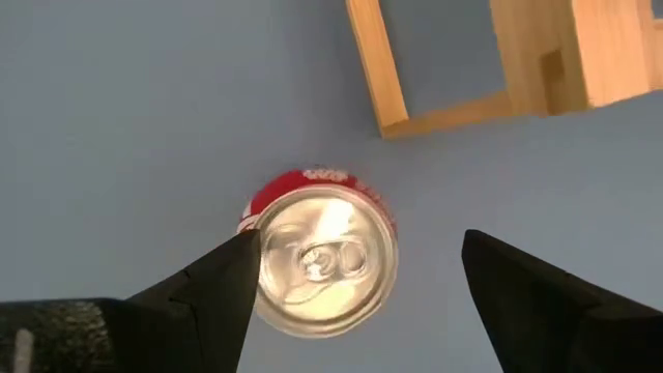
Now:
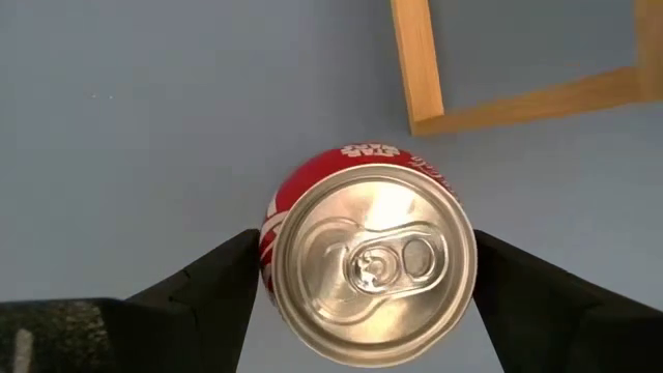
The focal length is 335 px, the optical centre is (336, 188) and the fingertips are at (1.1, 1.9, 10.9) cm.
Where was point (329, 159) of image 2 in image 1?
[292, 178]
